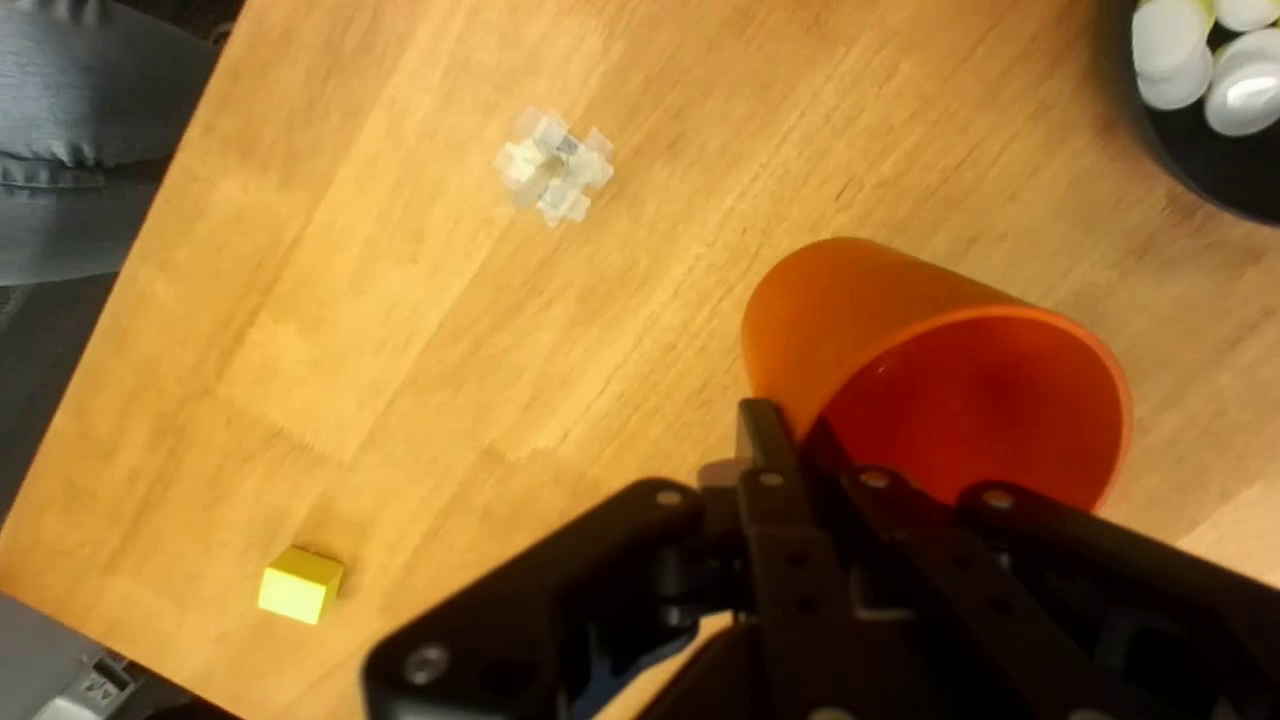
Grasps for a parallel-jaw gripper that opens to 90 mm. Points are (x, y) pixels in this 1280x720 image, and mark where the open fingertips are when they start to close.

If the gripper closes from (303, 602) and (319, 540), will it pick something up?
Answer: Yes

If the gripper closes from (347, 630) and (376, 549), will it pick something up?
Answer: No

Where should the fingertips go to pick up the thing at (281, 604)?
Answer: [[313, 527], [339, 617]]

